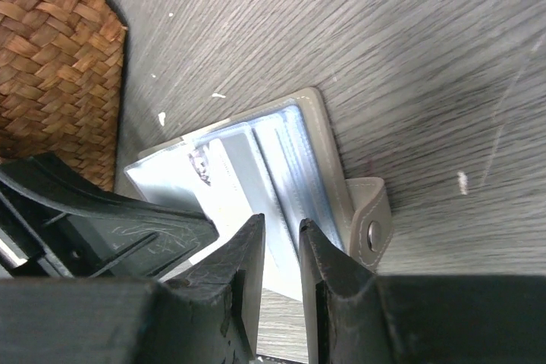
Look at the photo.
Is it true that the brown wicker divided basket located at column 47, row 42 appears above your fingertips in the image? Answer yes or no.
yes
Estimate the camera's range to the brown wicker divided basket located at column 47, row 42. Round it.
17 centimetres
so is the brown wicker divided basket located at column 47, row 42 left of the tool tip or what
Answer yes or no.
yes
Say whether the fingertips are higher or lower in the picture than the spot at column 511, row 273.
higher
